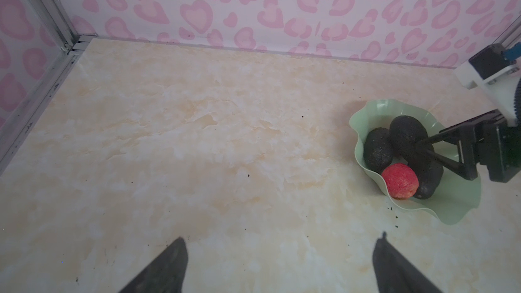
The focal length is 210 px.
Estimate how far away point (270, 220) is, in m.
0.318
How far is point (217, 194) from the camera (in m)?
0.326
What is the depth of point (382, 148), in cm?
37.1
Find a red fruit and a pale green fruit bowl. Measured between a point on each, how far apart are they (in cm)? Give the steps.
Red fruit: pixel (399, 175), depth ≈ 33.9 cm
Pale green fruit bowl: pixel (457, 195), depth ≈ 34.9 cm
Offset in the image plane ≈ 10.8 cm
Depth offset = 34.9 − 33.9 = 1.0 cm
Straight-line distance = √(offset in the image plane² + depth offset²) = √(10.8² + 1.0²) = 10.8 cm
